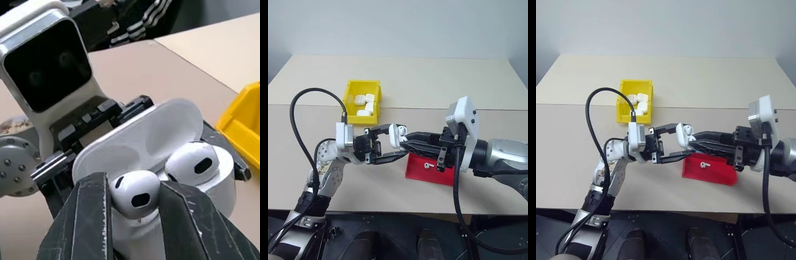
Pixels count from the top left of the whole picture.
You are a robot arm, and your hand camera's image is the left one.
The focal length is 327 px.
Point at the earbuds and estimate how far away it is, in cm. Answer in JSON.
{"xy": [137, 192], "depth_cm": 10.4}
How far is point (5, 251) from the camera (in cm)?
32.1
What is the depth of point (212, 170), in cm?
11.6
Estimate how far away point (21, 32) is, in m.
0.147
